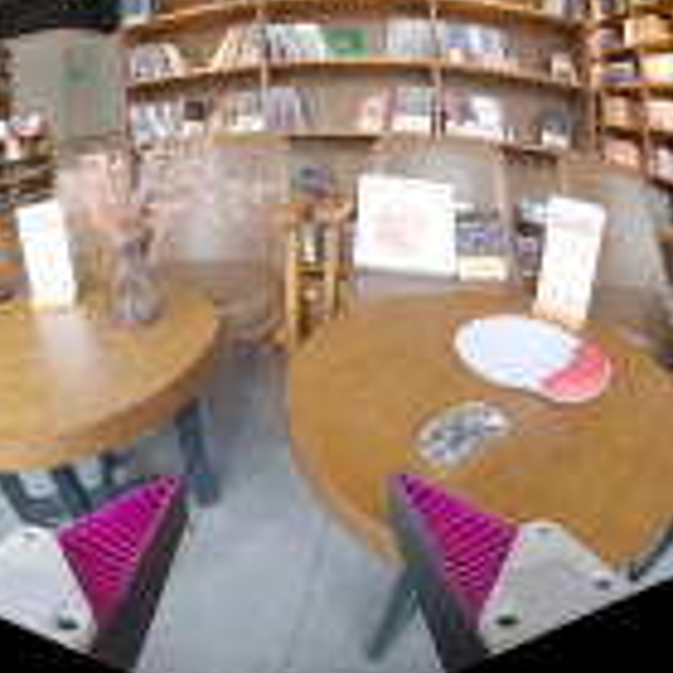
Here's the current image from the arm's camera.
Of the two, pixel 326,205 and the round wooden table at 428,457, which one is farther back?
pixel 326,205
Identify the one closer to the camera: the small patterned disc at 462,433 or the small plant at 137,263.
the small patterned disc
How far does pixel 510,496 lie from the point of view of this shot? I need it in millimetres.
around 371mm
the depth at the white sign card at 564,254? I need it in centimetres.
around 67.8cm
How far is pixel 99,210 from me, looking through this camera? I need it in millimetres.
around 586mm
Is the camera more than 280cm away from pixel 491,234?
no
